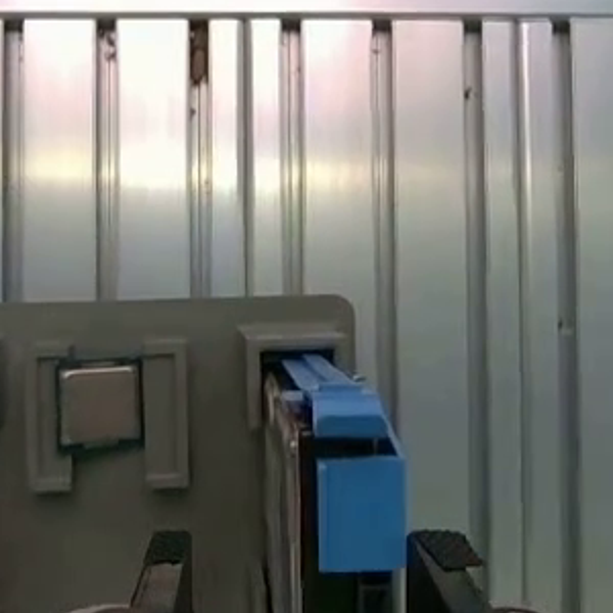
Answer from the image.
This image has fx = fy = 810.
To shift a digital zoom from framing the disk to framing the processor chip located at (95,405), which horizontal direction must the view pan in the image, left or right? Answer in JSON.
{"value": "left"}
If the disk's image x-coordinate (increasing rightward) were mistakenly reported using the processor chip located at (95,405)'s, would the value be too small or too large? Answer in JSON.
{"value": "too small"}
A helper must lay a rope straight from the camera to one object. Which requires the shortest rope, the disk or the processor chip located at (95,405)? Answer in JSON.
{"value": "the disk"}
